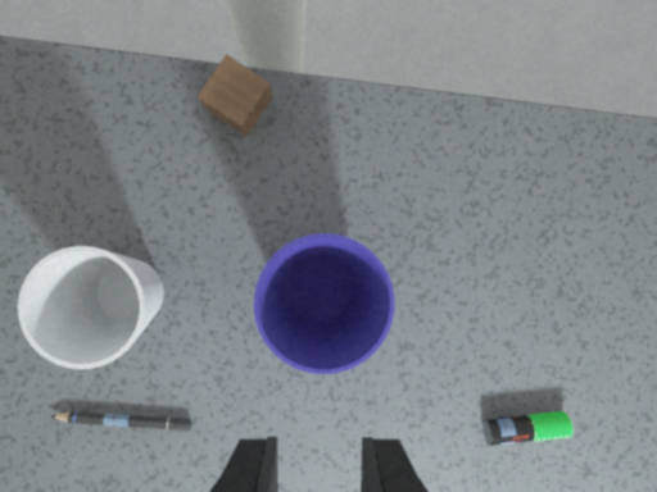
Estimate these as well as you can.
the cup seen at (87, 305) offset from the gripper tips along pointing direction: 290mm.
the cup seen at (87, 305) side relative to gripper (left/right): Left.
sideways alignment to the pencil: Left: 160mm.
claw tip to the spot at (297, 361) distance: 223mm.
